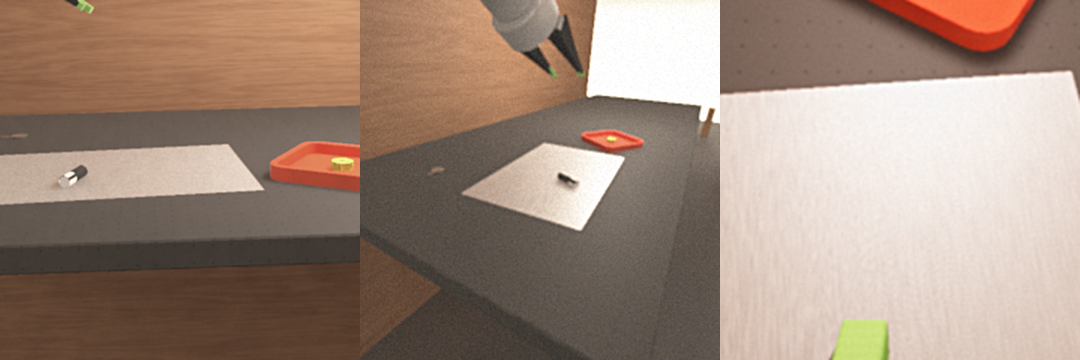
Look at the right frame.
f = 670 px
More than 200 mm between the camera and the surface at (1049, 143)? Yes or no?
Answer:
yes
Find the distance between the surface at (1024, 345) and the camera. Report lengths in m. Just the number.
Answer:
0.310
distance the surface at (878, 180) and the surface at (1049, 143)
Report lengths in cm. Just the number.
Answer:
9.3
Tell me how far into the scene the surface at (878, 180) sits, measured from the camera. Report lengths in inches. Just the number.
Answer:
13.6
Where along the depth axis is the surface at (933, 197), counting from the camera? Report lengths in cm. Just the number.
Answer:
34.2
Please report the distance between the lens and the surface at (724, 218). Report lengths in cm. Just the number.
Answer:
33.6
